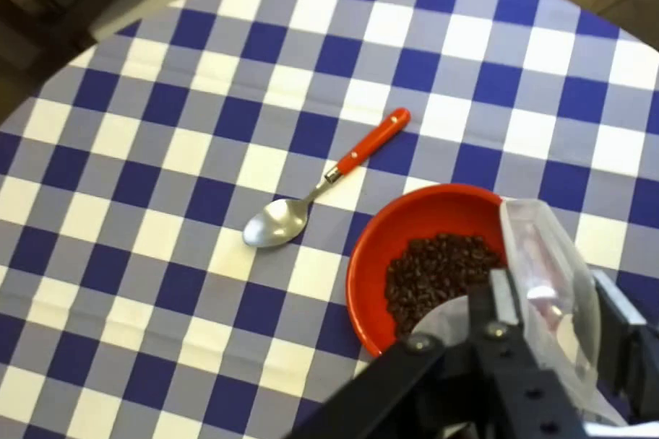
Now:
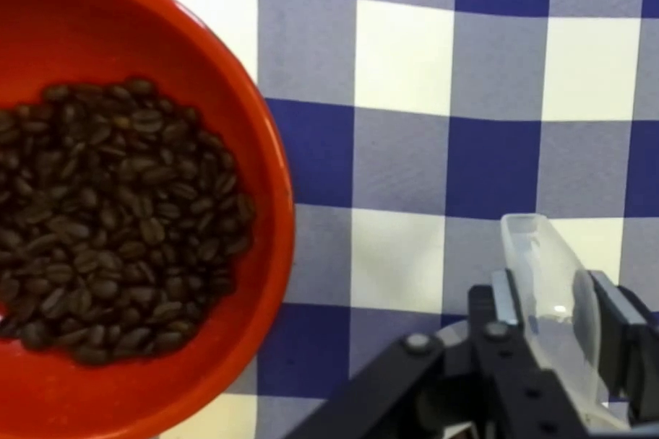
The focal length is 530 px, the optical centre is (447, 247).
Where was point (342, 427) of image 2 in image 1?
on the gripper
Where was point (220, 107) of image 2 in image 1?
hidden
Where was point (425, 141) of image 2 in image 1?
hidden
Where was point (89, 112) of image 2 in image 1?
[452, 245]
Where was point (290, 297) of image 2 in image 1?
hidden
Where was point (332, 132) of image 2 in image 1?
hidden
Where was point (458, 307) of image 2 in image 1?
hidden
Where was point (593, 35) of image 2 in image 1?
out of view
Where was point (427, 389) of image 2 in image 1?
on the gripper
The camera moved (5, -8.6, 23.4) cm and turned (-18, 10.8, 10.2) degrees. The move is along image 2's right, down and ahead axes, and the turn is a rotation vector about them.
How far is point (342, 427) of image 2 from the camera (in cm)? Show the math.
Same point in image 1: it moves with the camera, so can't triangulate
Estimated depth ≈ 9.5 cm
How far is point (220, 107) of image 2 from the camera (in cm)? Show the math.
Same point in image 1: hidden, so can't triangulate
Estimated depth ≈ 21.0 cm
